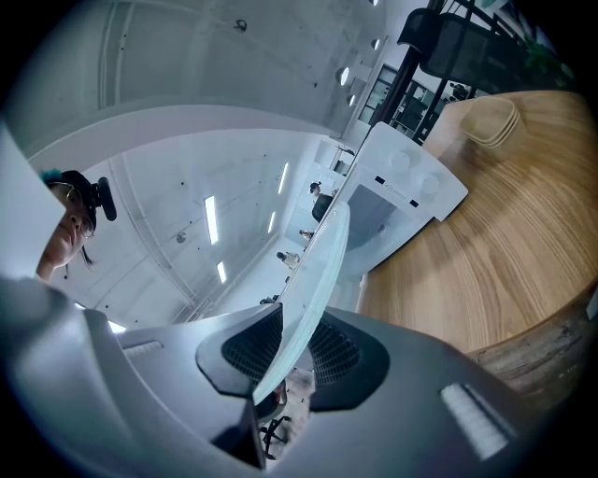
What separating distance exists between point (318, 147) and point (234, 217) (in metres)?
3.825

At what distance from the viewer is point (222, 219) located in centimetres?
369.9

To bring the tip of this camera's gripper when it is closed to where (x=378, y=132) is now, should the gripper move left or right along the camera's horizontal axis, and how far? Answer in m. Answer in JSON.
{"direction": "right", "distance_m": 0.155}

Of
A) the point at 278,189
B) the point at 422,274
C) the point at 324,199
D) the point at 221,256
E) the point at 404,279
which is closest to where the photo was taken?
the point at 422,274

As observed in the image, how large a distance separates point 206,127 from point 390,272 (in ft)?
4.888

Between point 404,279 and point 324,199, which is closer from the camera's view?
point 404,279

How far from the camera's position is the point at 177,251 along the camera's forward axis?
2.693m

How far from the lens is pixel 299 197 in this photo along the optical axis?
18.061ft

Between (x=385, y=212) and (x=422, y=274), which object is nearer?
(x=422, y=274)

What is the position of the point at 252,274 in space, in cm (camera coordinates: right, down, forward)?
(-180.9, 145.5, 528.9)

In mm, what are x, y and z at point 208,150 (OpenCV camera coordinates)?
(-1825, -1752, 2312)

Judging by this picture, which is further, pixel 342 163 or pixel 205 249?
pixel 342 163

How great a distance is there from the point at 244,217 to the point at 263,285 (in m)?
2.626

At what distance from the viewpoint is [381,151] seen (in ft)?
0.738

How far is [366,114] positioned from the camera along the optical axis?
4.225 metres

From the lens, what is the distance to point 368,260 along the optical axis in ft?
1.501

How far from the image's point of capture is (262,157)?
12.685ft

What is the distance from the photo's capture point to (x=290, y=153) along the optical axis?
4.723 metres

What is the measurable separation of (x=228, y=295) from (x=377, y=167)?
5.690 m

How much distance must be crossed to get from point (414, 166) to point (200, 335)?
1.192 feet

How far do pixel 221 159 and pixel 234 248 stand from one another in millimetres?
3186

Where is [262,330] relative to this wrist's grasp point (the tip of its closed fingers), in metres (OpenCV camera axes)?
(-0.016, 0.005, -0.029)

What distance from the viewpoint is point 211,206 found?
2287 mm

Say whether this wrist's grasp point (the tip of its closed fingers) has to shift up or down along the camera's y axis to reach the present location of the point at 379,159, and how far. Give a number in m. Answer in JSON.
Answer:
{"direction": "up", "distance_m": 0.207}

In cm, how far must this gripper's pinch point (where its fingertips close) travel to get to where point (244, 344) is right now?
5.0

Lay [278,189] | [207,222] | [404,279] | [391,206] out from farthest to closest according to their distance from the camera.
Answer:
[278,189] > [207,222] > [391,206] > [404,279]

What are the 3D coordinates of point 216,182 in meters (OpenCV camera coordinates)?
(-1.949, -1.290, 2.936)
